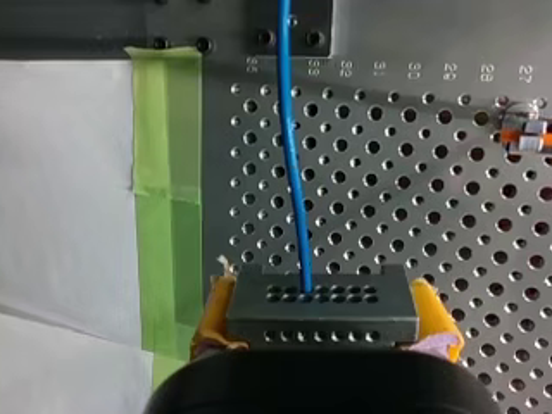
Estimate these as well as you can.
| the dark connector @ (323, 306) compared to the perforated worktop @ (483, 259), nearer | the dark connector |
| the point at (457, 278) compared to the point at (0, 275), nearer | the point at (457, 278) |
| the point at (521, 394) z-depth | 311 mm |
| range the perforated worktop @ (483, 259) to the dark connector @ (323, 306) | 223 mm |
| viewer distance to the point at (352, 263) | 330 mm |
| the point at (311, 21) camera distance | 307 mm |
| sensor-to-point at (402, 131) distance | 305 mm |
